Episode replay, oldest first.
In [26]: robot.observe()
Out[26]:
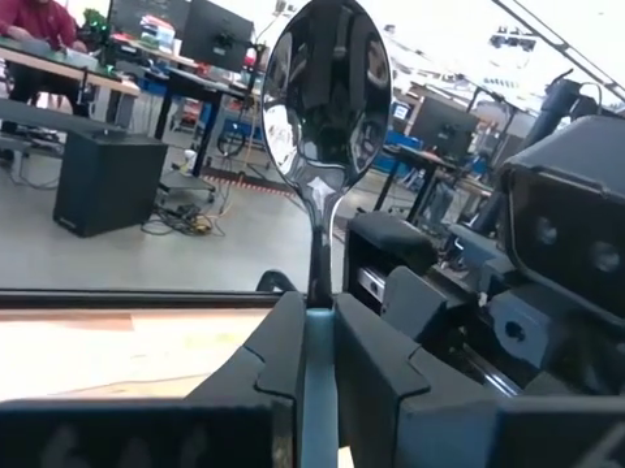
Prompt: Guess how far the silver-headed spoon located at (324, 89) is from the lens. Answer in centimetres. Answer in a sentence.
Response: The distance between the lens and the silver-headed spoon located at (324, 89) is 10.5 cm.

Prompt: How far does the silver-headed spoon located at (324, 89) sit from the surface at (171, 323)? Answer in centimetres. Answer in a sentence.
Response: As the crow flies, the surface at (171, 323) to the silver-headed spoon located at (324, 89) is 48.9 cm.

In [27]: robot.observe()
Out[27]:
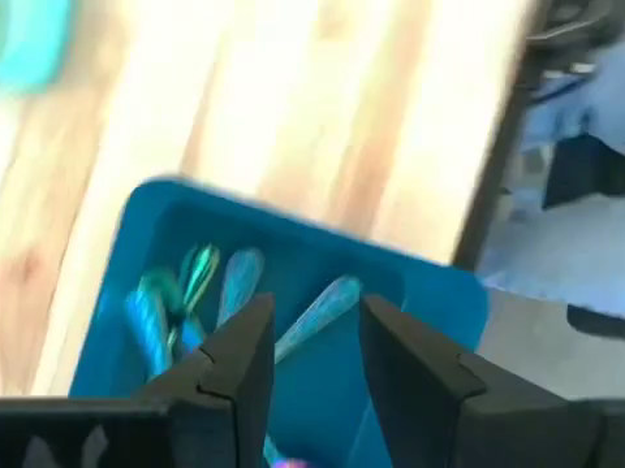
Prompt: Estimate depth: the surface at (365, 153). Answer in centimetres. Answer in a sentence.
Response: The surface at (365, 153) lies at roughly 26.5 cm from the camera.

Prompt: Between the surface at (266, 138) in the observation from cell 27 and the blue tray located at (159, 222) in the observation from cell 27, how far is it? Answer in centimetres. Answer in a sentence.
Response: The 3D distance between the blue tray located at (159, 222) in the observation from cell 27 and the surface at (266, 138) in the observation from cell 27 comes to 7.9 cm.

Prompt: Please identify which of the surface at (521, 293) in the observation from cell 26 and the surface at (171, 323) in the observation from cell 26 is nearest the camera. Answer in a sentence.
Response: Between the surface at (521, 293) in the observation from cell 26 and the surface at (171, 323) in the observation from cell 26, the one closer to the camera is the surface at (521, 293) in the observation from cell 26.

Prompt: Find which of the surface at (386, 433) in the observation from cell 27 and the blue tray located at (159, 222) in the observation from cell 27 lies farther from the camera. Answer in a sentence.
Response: Ranking the surface at (386, 433) in the observation from cell 27 and the blue tray located at (159, 222) in the observation from cell 27 by depth, the farther comes out as the blue tray located at (159, 222) in the observation from cell 27.

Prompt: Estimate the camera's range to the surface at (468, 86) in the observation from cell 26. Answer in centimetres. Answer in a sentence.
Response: The surface at (468, 86) in the observation from cell 26 appears at a camera distance of 511.1 cm.

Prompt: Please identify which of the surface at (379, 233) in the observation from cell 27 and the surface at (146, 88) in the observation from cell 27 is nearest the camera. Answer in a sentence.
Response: Comparing the surface at (379, 233) in the observation from cell 27 with the surface at (146, 88) in the observation from cell 27, the nearer to the camera is the surface at (146, 88) in the observation from cell 27.

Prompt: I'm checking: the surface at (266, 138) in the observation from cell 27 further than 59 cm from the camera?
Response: No.

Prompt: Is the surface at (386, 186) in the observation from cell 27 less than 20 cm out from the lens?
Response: No.

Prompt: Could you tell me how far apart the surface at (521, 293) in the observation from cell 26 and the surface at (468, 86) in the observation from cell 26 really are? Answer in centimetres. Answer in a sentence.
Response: The vector from the surface at (521, 293) in the observation from cell 26 to the surface at (468, 86) in the observation from cell 26 has a length of 554.5 cm.

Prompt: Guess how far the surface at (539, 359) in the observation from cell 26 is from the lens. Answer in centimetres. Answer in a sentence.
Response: The camera sees the surface at (539, 359) in the observation from cell 26 at a depth of 13.9 cm.

